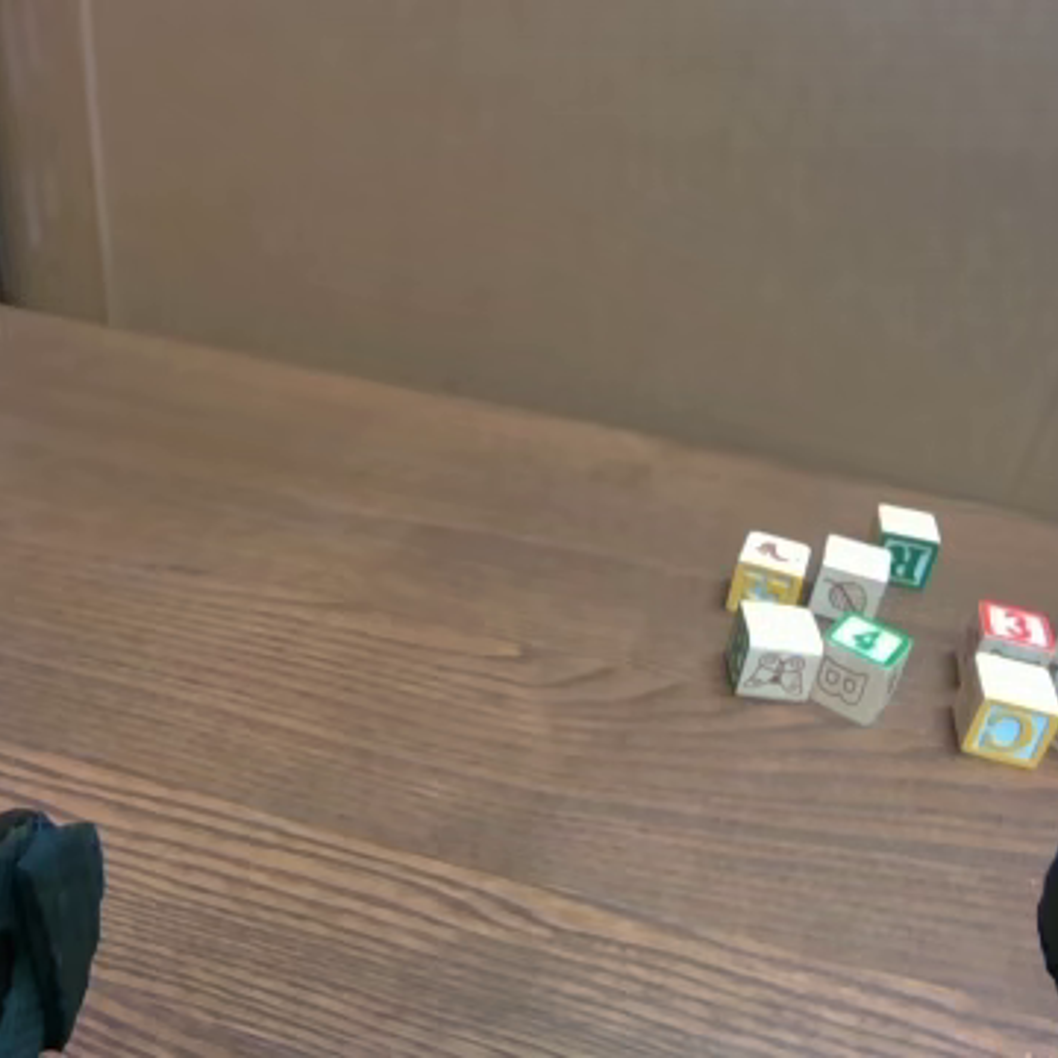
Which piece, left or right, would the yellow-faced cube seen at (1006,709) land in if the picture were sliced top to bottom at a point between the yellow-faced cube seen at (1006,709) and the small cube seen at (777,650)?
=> Right.
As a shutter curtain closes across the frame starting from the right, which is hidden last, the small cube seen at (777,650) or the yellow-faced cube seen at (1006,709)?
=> The small cube.
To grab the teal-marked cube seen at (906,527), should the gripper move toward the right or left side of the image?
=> Right.
